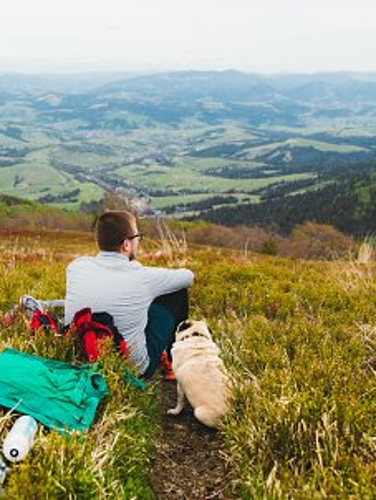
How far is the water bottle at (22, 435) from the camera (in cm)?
285.5
